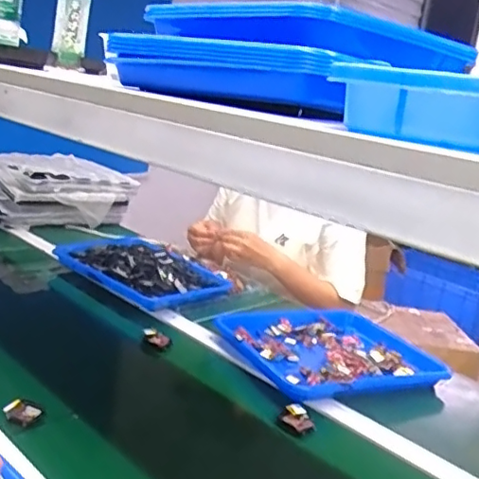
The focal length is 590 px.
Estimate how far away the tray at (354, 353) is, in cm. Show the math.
Endpoints: (213, 321), (450, 376)
Real span: about 41.2 cm
Span in the image = sqrt((450 - 213)^2 + (376 - 321)^2) = 243 px
Distance from the camera = focal length * real span / span in the image = 590 * 41.2 / 243 = 100.0 cm
